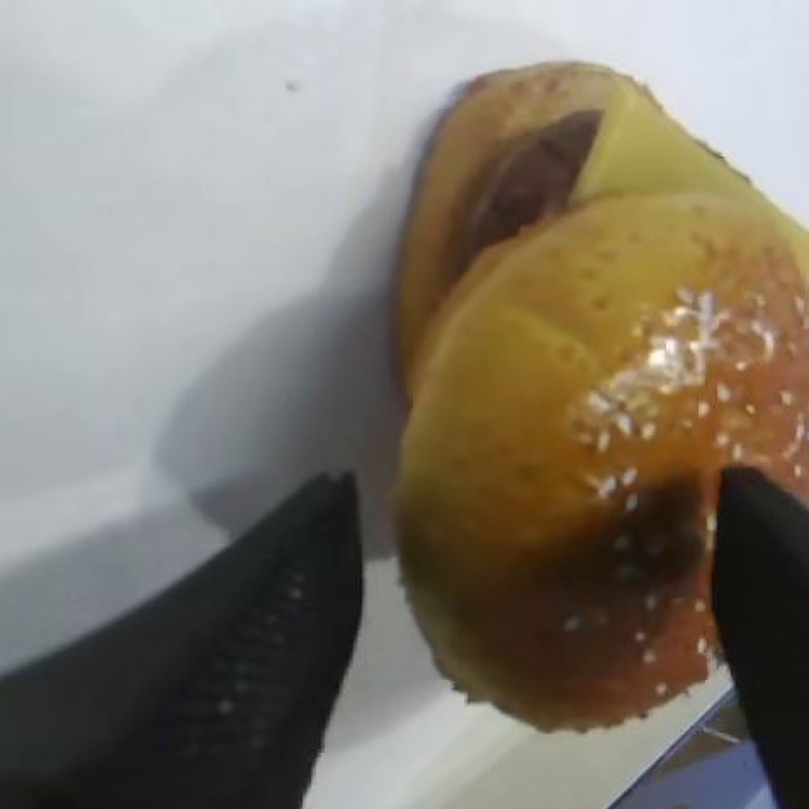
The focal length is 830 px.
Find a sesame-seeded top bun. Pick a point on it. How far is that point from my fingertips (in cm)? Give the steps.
Where the fingertips would meet: pixel (537, 561), depth ≈ 12.1 cm
Sesame-seeded top bun: pixel (633, 352), depth ≈ 11.3 cm
Ahead = object depth − fingertip depth = 11.3 − 12.1 = -0.8 cm
Right of the fingertips ≈ 1.3 cm
Down from the fingertips ≈ -3.0 cm
Distance = √(ahead² + right² + down²) = √((-0.8)² + 1.3² + (-3.0)²) = 3.4 cm
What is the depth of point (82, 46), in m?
0.118
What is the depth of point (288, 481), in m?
0.149
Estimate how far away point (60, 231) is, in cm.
11.9
